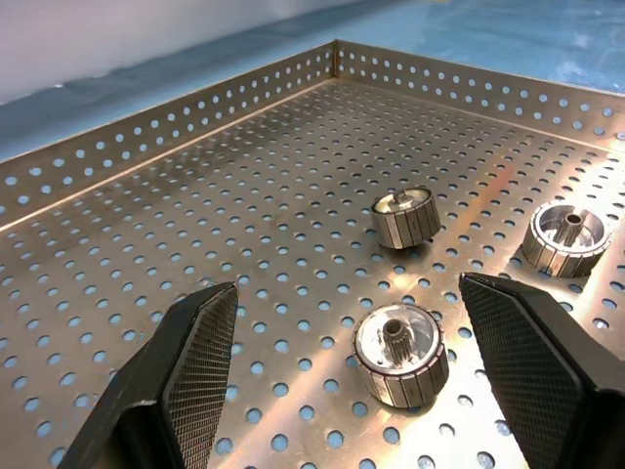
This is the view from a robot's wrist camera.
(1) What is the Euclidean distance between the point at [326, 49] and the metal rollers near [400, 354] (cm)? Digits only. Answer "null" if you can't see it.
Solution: 36.0
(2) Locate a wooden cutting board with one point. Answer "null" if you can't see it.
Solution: null
